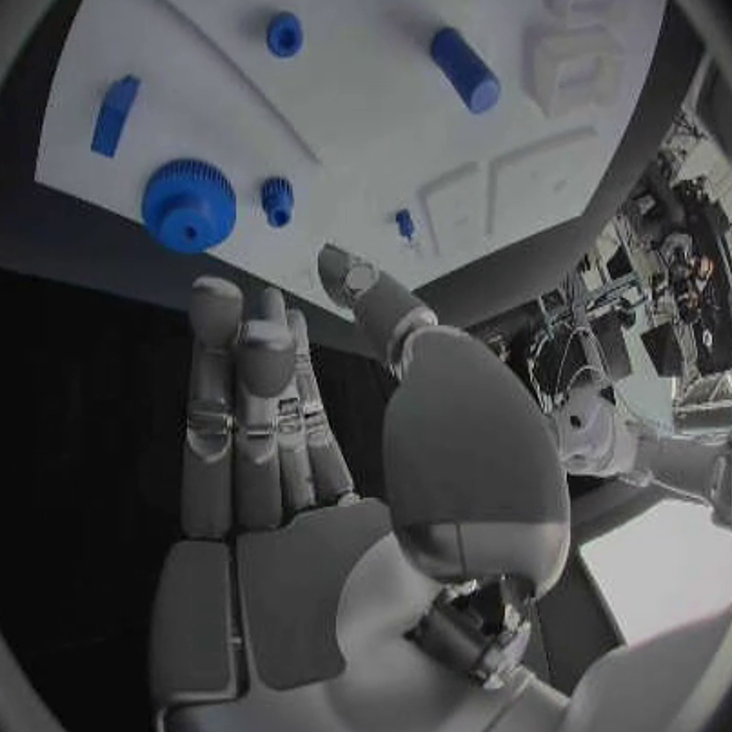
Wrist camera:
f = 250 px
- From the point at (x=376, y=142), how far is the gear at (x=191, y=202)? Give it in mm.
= 113
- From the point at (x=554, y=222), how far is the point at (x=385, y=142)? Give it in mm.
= 282
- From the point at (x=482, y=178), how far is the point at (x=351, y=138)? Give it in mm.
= 121
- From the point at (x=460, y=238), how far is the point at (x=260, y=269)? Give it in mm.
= 212
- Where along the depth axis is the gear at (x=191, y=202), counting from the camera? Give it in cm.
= 10.4
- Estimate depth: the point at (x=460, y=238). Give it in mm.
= 247
